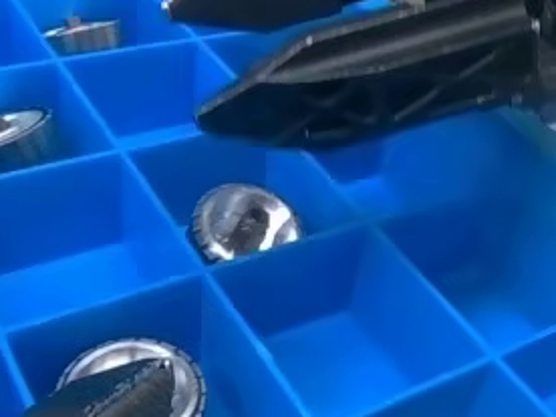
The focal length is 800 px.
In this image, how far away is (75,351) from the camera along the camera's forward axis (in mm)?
199

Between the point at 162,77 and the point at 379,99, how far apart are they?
5.19 inches

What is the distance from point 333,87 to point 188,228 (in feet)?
0.251

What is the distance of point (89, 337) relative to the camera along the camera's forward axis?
200 mm

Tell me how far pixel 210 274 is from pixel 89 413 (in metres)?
0.127

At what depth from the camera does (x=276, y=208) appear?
243 mm

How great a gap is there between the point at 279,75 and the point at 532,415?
0.102 metres

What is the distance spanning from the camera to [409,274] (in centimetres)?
21.8

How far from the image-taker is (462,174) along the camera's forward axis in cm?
26.7

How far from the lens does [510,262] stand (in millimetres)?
252

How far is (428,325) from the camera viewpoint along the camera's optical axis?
215mm

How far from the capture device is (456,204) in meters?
0.247

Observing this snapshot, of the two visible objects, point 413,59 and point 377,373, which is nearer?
point 413,59

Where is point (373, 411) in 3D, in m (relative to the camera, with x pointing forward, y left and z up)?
(0.184, -0.023, -0.048)

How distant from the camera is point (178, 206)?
0.849 ft

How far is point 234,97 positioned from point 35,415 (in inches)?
4.49

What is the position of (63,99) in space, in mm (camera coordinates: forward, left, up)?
(276, 71, 36)

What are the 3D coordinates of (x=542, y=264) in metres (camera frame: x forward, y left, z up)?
(0.241, -0.082, -0.017)

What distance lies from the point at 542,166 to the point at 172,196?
115mm
